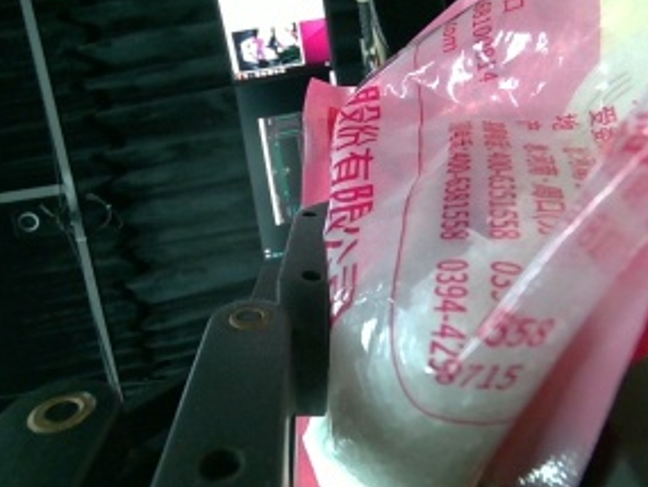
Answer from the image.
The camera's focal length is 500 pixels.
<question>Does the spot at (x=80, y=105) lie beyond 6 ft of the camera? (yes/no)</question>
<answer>yes</answer>
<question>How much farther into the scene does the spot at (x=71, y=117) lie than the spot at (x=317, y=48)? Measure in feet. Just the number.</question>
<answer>2.4</answer>
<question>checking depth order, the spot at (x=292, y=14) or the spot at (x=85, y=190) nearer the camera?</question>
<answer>spot at (x=292, y=14)</answer>
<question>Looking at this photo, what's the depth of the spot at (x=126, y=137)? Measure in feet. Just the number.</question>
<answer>11.0</answer>
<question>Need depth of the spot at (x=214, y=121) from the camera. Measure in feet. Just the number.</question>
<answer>10.5</answer>
